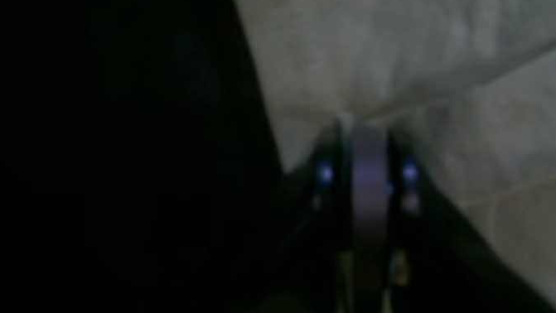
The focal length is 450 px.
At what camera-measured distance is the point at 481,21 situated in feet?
0.353

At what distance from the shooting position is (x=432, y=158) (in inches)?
4.50

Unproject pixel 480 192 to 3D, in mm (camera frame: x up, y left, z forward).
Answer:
(-10, -54, 113)

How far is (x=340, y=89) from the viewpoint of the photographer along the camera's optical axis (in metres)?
0.114

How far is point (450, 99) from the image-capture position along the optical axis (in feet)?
0.368

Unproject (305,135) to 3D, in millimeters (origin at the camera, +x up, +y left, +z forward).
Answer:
(6, -8, 120)

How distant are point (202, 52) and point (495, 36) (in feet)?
0.255

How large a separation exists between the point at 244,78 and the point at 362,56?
3.4 cm

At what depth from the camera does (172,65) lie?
0.133 meters

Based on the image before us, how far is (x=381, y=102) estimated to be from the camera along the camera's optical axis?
11.4cm

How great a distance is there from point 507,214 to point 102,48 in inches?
4.78

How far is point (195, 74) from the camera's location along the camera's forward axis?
0.433 ft

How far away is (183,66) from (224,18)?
0.058 feet

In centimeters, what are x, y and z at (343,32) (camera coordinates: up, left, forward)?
(3.1, -1.7, 11.4)

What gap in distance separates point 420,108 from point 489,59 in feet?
0.070

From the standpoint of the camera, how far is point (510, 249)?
0.114 metres

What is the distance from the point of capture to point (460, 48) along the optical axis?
0.108 meters

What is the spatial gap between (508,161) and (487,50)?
2.9cm
